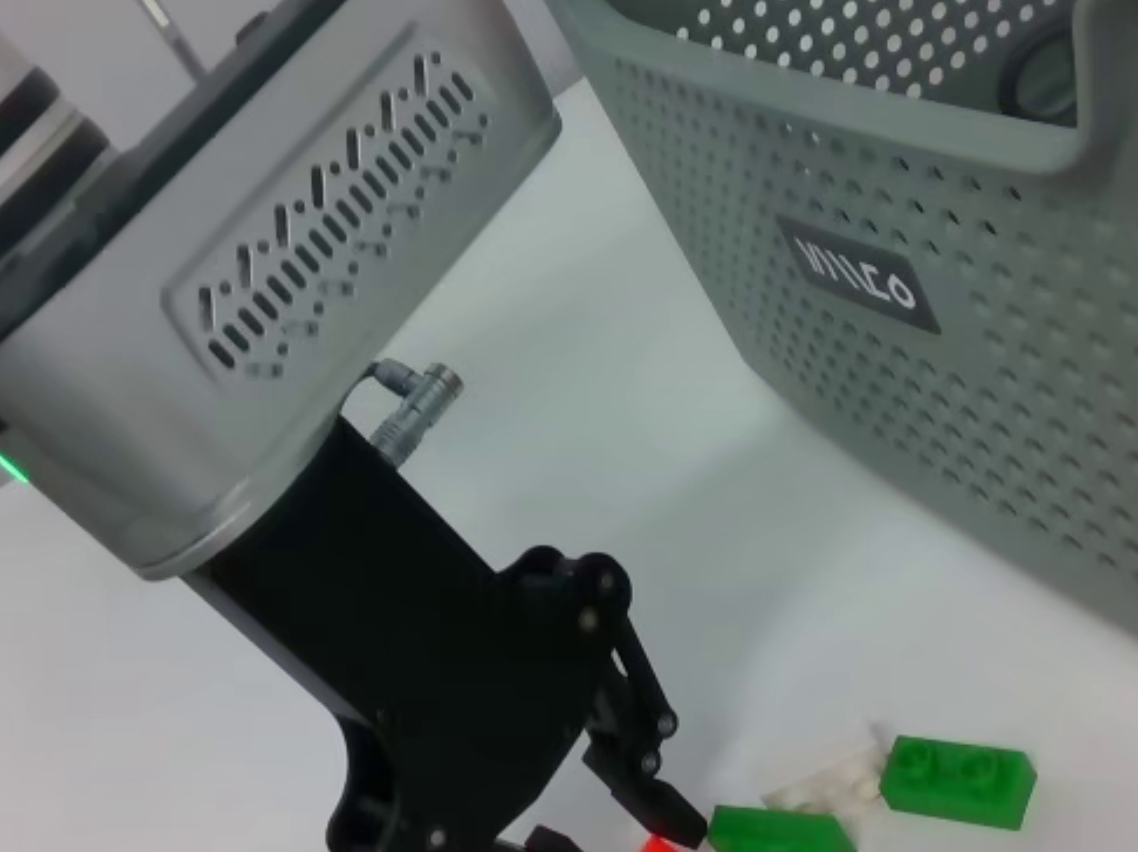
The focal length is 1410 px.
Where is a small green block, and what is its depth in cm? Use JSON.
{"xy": [970, 785], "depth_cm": 32.2}
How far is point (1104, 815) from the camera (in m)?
0.314
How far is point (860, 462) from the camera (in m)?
0.436
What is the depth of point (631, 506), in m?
0.477
